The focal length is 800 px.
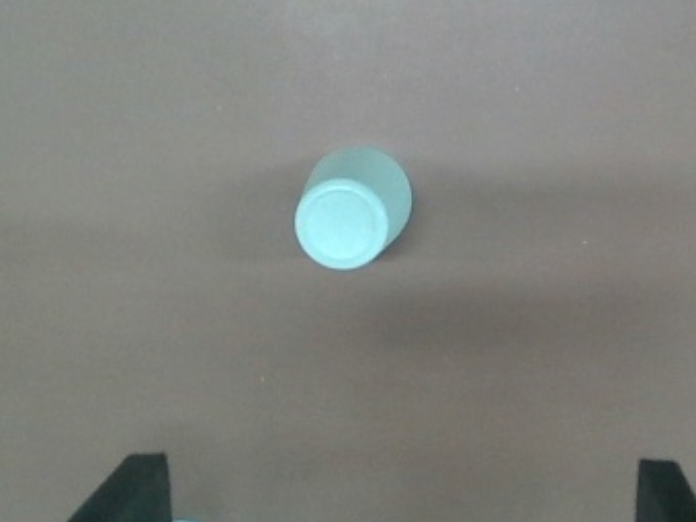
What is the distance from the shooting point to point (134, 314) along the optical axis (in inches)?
24.02

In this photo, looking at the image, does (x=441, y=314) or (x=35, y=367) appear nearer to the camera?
(x=441, y=314)

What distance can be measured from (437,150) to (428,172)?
0.017 metres

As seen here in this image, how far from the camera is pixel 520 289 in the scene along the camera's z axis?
1.848 feet

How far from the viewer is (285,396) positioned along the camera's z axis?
611 mm

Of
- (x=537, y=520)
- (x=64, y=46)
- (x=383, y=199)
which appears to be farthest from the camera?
(x=537, y=520)

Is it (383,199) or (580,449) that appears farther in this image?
(580,449)

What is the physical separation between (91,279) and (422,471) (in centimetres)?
28.2

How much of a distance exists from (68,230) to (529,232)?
32.9 centimetres

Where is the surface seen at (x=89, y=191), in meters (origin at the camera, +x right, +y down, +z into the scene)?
(-0.181, -0.051, 0.589)

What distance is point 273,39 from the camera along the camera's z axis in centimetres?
54.2

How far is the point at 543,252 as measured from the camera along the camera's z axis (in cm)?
55.4

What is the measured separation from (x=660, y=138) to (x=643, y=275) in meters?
0.099

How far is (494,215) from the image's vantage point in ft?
1.811

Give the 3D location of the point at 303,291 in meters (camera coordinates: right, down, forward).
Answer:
(-0.030, 0.021, 0.587)

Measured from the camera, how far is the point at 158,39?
0.553 m

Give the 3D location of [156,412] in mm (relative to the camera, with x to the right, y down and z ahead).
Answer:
(-140, 111, 630)

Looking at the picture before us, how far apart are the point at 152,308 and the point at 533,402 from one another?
0.287 metres

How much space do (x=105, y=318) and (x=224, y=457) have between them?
0.137 meters

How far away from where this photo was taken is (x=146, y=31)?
0.553 m

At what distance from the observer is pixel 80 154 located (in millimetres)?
583

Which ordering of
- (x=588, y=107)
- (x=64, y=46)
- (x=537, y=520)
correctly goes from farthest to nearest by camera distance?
(x=537, y=520) → (x=64, y=46) → (x=588, y=107)

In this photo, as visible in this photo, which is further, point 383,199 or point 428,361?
point 428,361
